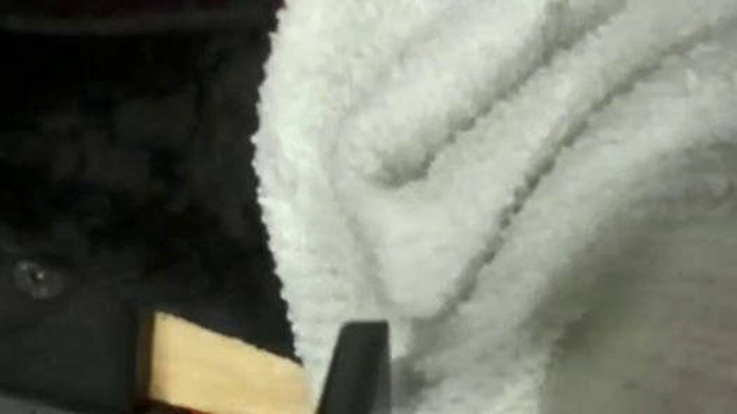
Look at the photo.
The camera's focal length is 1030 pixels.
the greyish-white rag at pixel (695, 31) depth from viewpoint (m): 0.134
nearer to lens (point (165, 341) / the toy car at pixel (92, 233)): toy car not visible
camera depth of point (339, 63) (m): 0.153
